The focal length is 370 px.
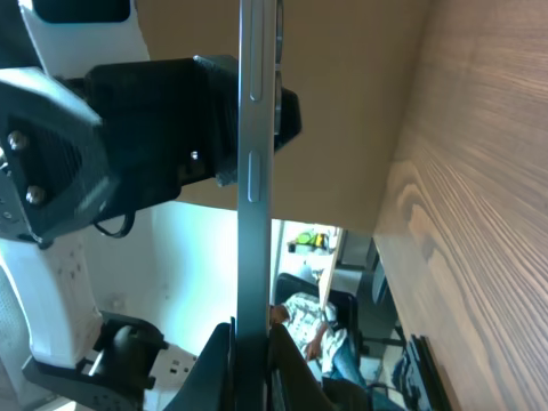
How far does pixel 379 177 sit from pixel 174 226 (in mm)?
2134

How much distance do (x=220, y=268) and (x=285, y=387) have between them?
2.808 m

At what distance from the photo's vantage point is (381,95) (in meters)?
0.777

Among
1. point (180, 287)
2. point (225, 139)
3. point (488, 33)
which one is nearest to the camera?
point (225, 139)

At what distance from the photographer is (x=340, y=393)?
447 mm

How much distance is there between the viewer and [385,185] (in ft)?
2.840

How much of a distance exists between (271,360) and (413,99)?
74.3 centimetres

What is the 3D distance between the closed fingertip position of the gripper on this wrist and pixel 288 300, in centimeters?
267.5

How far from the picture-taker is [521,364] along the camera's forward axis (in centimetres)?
34.2

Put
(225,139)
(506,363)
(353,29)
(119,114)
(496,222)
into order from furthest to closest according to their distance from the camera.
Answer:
(353,29) → (496,222) → (506,363) → (225,139) → (119,114)

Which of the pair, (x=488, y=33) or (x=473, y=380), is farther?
(x=488, y=33)

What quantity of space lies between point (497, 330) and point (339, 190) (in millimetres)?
537

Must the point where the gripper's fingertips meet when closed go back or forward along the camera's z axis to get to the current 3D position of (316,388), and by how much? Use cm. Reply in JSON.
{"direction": "back", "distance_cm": 3.2}

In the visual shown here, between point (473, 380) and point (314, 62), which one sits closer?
point (473, 380)

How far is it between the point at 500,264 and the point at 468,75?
26.3 centimetres

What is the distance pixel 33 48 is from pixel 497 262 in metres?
0.443

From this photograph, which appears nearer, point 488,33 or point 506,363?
point 506,363

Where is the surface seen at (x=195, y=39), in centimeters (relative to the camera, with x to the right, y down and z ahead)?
(-16.7, -35.3, 77.5)

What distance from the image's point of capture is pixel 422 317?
56.9 cm

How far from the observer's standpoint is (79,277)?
1.173 ft

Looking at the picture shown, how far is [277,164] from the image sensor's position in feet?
2.901

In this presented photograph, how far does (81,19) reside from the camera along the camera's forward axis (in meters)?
0.161

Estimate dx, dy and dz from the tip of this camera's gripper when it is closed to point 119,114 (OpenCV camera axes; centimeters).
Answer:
(-6.4, -7.6, 6.8)

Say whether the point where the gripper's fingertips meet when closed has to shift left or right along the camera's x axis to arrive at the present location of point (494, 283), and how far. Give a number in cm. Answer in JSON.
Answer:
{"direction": "right", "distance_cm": 23.4}

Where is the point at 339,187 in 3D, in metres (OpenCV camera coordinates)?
(0.153, -0.042, 0.886)

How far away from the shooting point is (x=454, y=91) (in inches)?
21.49

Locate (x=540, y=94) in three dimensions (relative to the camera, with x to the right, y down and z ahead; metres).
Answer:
(0.250, -0.105, 0.358)
